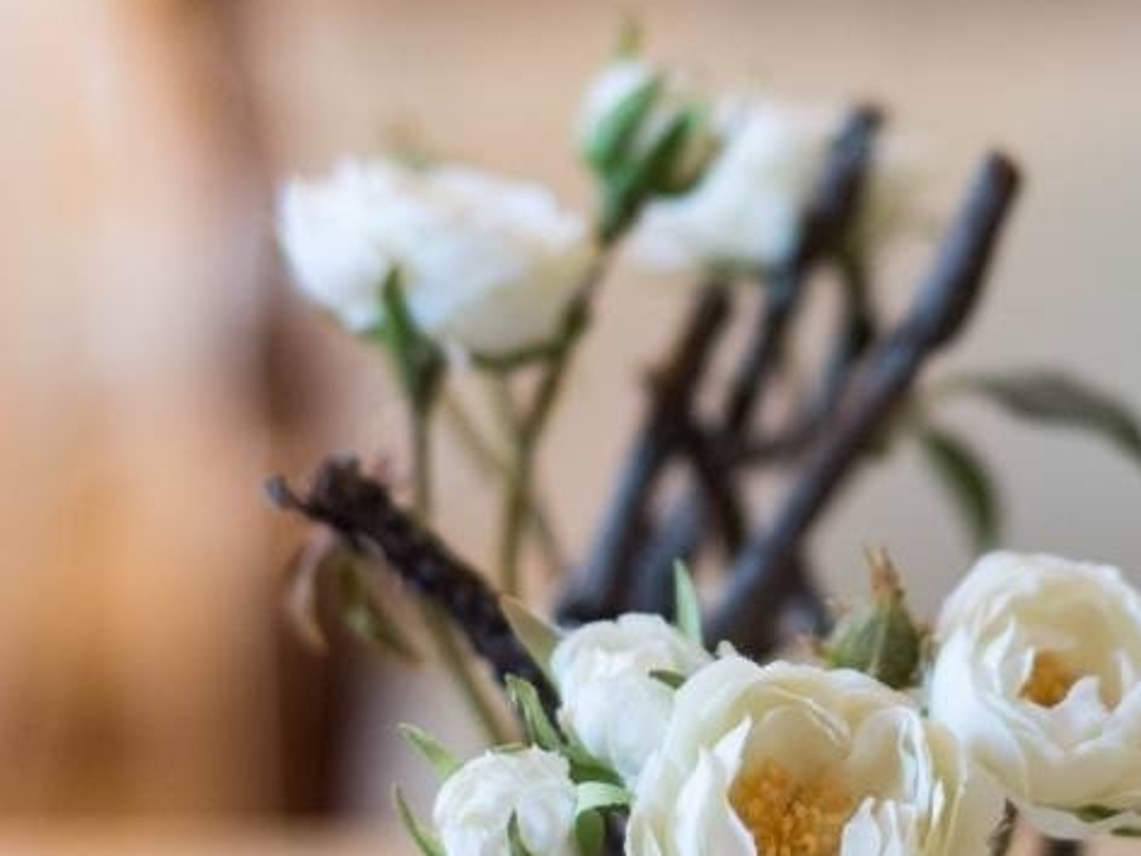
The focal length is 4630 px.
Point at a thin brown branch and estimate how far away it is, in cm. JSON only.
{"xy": [866, 402], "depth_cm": 76.4}
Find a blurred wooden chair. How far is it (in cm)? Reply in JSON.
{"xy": [912, 6], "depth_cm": 178.5}
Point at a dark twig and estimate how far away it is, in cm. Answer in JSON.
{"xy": [475, 625], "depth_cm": 72.2}
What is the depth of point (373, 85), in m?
1.72
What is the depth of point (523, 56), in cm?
172.7
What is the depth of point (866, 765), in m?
0.66
